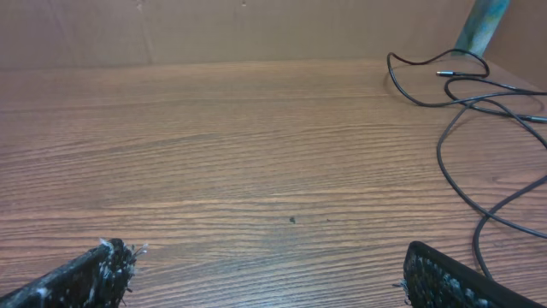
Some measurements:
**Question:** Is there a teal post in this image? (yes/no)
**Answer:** Yes

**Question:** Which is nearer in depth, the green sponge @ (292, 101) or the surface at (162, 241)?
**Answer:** Not in the image

